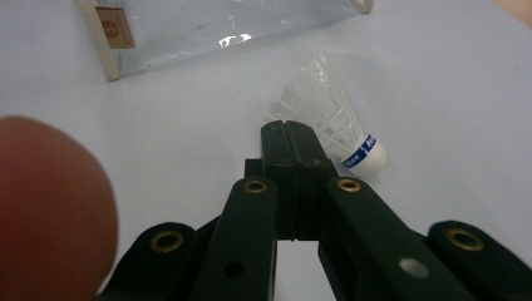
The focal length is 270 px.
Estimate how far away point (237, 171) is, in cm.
18.9
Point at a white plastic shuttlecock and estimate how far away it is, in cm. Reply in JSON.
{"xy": [339, 129], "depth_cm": 16.8}
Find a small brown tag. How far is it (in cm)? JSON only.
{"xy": [116, 25], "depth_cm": 19.4}
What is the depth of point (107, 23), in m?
0.191
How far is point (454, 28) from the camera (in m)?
0.255
